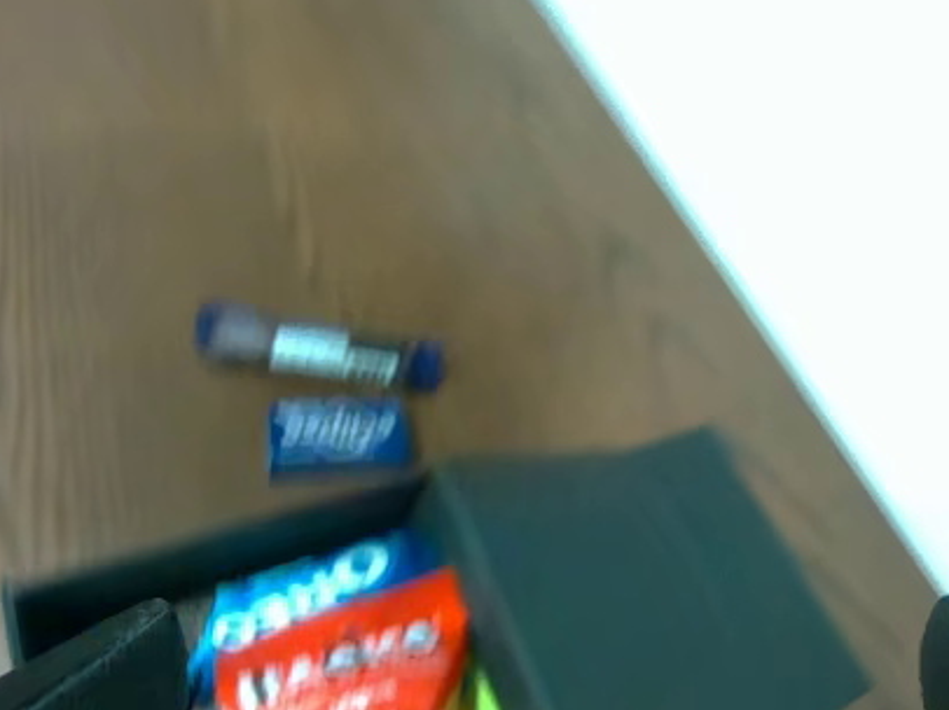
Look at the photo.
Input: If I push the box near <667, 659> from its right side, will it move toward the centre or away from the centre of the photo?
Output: Toward the centre
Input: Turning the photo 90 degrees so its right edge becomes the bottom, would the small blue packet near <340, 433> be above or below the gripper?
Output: Above
